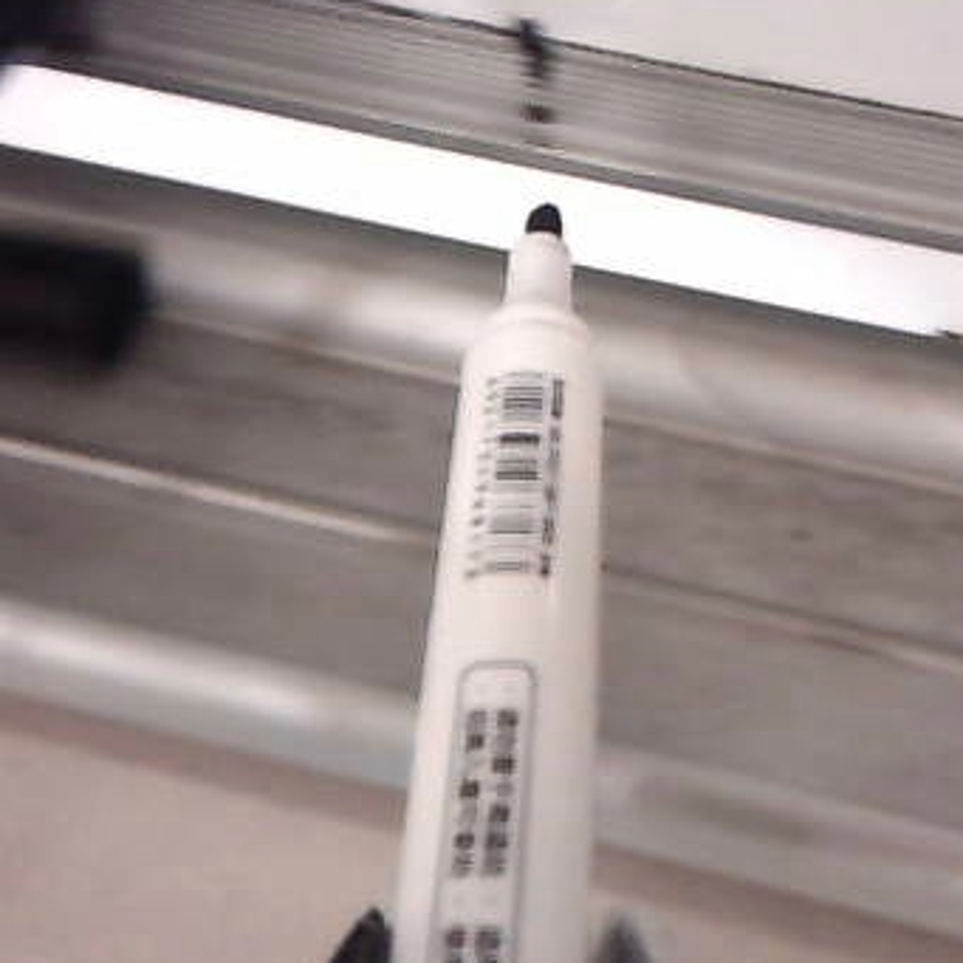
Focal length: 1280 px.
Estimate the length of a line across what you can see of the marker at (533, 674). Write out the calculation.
Physical size ~ 1.4 cm
Edges: (425, 669), (597, 677)
Apparent size = sqrt((597 - 425)**2 + (677 - 669)**2) = 172 px
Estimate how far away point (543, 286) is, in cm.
13.0
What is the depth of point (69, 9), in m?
0.154
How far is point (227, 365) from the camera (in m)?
0.165
